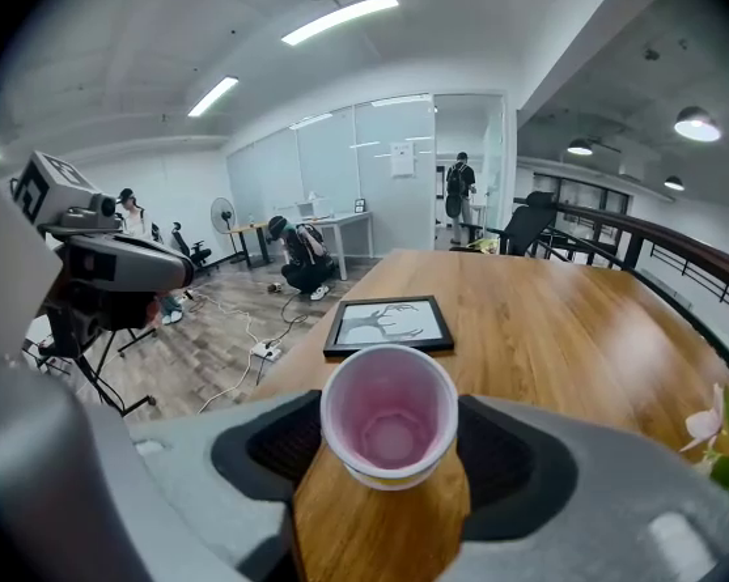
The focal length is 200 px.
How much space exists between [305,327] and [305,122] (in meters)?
3.40

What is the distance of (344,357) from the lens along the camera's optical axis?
300mm

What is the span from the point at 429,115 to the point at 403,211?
56.34 inches

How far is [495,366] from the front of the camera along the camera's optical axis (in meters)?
0.23

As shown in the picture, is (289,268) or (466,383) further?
(289,268)

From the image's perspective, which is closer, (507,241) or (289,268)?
(507,241)

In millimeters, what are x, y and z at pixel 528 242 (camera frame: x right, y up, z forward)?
(1287, 399, 1248)

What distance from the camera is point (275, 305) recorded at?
7.095 feet

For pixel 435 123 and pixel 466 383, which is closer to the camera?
pixel 466 383

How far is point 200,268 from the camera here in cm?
375.6

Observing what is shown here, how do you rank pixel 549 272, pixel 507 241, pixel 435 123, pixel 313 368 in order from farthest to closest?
pixel 435 123
pixel 507 241
pixel 549 272
pixel 313 368

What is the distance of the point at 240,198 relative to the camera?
3988mm

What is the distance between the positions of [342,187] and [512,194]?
2.54 metres

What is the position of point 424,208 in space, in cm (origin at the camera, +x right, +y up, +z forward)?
(86.7, 122.2, 270.4)

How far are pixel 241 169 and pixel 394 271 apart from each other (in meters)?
4.92

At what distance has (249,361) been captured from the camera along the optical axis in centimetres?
137.1

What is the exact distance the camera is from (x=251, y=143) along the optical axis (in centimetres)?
330.1

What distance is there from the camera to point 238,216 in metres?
4.22

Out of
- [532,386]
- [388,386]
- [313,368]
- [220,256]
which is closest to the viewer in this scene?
[388,386]

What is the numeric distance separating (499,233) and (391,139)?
2242 mm

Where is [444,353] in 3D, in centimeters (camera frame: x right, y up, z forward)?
(12.1, -9.6, 27.7)

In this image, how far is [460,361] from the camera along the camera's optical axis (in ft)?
0.85

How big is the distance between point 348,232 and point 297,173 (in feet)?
4.83
